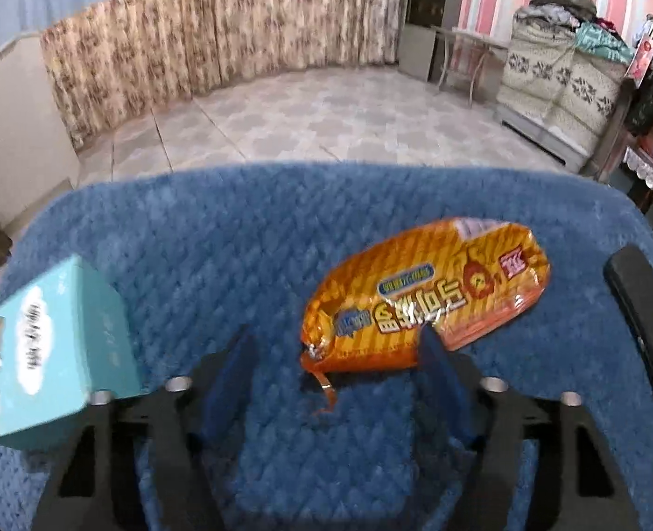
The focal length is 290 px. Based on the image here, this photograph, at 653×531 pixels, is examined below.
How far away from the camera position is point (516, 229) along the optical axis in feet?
0.472

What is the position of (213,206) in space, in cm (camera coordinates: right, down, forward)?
(-7.3, -3.7, 17.2)

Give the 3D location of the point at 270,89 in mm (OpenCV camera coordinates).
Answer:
(-394, -1209, 1704)

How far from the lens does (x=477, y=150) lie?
4.180 ft

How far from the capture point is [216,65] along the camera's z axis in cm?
156.5

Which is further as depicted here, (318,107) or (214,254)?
(318,107)

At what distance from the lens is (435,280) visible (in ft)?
0.454

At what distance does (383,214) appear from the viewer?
6.61 inches

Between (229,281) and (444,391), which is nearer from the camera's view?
(444,391)

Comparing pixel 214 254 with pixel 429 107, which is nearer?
pixel 214 254

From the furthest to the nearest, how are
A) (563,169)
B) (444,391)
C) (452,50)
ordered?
(452,50)
(563,169)
(444,391)

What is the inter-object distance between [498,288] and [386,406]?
0.279ft

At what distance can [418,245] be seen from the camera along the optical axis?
0.471 feet

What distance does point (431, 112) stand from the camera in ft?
5.030

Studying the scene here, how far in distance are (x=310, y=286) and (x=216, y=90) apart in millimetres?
2198

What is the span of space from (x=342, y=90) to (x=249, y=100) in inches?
24.50

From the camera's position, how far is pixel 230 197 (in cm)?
17.7

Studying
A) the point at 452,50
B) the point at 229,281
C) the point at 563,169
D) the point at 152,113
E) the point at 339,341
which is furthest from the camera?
the point at 452,50

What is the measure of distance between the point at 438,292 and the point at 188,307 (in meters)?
0.125

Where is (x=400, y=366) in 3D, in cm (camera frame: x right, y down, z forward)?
(3.2, 4.4, 11.8)

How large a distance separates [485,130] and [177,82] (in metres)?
2.052

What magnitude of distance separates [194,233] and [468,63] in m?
2.563

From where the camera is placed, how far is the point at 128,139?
132.1 centimetres
